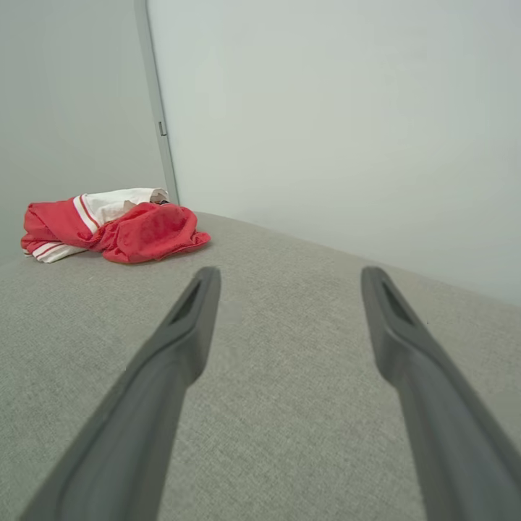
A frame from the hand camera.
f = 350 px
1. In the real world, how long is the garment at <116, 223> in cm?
Approx. 24.0 cm.
